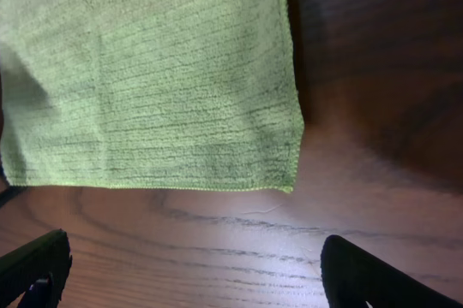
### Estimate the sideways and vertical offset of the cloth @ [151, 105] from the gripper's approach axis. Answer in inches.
1.2 inches left; 0.8 inches up

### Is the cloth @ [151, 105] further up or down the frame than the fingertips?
up

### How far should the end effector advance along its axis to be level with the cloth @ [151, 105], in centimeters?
12.0 centimeters

